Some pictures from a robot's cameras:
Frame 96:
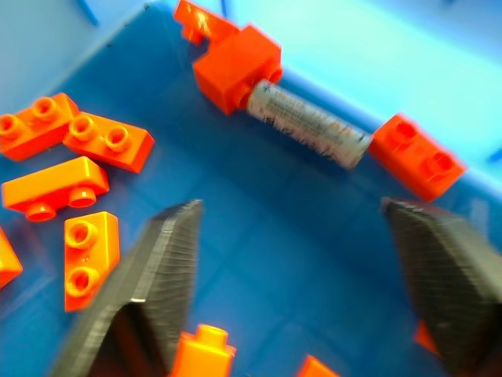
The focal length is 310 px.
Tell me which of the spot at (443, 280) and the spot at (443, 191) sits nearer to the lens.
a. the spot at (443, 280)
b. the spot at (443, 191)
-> a.
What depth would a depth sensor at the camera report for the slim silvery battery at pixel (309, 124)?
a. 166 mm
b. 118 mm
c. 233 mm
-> b.
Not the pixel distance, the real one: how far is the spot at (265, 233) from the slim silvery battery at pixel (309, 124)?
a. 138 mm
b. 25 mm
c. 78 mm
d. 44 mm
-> d.
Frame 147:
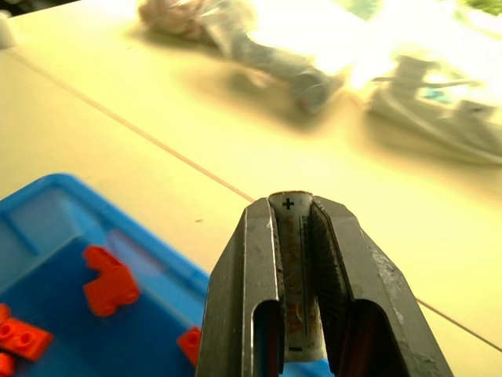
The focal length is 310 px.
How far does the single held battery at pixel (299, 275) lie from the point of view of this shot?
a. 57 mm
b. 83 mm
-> b.
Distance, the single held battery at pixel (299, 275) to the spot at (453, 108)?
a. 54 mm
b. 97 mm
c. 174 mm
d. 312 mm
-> d.
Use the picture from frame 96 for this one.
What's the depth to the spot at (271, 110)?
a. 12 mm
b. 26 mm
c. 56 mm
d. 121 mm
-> d.
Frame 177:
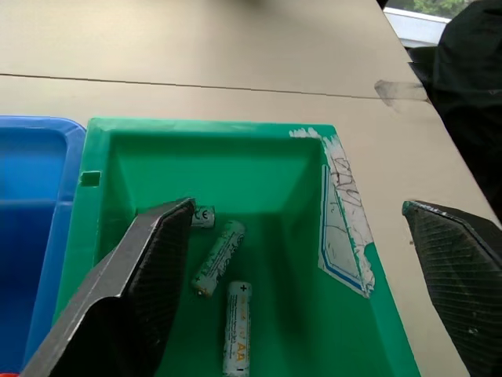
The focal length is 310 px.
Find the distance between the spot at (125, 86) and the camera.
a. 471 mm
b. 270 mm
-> b.
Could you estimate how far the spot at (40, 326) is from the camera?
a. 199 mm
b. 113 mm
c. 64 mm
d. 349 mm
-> b.
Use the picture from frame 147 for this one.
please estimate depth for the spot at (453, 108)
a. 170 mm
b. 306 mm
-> b.
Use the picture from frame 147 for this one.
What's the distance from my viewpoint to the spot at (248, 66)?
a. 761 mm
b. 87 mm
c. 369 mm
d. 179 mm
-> c.
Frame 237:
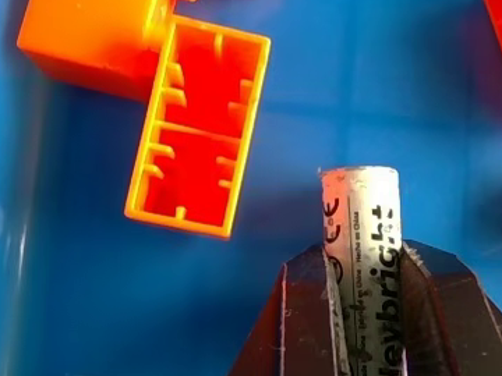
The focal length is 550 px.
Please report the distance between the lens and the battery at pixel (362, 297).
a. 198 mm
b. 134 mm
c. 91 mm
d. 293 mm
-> c.
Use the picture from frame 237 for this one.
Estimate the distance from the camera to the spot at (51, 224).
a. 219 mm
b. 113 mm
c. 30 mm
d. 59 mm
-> b.
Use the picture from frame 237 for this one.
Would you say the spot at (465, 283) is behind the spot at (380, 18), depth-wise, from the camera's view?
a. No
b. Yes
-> a.
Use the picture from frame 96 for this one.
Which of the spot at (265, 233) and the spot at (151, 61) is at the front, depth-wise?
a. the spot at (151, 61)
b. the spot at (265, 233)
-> b.
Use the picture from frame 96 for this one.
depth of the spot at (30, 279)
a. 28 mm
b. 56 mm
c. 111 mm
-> c.
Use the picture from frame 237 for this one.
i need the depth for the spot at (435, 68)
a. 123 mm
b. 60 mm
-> a.
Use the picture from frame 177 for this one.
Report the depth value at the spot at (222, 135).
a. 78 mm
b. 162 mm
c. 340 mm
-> b.
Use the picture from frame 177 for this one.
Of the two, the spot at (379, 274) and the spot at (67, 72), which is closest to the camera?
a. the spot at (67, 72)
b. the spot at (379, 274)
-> b.
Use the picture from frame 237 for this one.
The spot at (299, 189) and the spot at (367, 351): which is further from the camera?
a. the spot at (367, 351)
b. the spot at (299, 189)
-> b.
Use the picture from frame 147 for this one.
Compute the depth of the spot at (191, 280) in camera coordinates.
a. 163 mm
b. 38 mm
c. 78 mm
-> a.
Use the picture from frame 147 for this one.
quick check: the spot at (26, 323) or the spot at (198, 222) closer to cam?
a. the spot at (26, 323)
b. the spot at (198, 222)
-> a.
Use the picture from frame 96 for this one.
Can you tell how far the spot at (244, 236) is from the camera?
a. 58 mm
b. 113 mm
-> b.
